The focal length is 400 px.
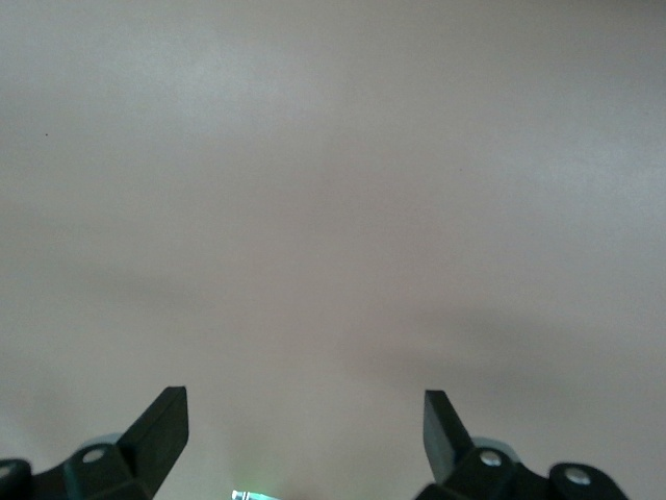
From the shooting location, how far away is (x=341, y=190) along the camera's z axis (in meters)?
0.537

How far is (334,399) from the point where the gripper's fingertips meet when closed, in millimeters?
457

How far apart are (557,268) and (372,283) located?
0.250 m

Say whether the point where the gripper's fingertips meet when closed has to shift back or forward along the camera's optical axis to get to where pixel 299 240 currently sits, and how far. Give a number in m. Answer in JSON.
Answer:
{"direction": "forward", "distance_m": 0.389}

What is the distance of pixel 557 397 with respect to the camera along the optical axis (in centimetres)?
57.1

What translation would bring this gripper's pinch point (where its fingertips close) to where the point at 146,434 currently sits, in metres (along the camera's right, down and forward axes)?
(-0.045, -0.006, -0.046)

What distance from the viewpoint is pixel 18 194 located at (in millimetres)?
563

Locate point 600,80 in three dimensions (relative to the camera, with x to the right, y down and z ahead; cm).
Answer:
(32.9, -21.2, 49.4)

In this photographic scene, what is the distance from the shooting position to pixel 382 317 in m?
0.566

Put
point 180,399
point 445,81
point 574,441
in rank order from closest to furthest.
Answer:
1. point 180,399
2. point 445,81
3. point 574,441

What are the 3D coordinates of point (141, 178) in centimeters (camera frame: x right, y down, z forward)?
(-26.7, -10.0, 54.9)

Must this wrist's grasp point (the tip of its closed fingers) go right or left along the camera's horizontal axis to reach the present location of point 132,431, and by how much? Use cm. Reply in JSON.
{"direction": "left", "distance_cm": 4.8}

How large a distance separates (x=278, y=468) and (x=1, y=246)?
1.724ft

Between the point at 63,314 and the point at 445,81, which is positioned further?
the point at 63,314

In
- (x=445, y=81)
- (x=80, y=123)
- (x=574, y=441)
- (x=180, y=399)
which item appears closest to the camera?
(x=180, y=399)

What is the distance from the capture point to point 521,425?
58.2 cm

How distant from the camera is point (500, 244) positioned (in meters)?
0.537

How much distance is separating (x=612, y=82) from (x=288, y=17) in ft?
1.346

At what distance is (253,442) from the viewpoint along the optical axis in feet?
2.013

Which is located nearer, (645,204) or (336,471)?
(645,204)

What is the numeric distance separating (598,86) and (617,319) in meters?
0.307

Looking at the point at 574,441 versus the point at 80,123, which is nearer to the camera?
the point at 80,123

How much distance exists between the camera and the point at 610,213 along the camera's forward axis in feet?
1.711

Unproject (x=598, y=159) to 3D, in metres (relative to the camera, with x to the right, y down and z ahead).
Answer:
(0.337, -0.117, 0.511)

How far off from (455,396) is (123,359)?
49.5cm

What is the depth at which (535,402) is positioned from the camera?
574mm

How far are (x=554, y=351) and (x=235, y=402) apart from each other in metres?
0.466
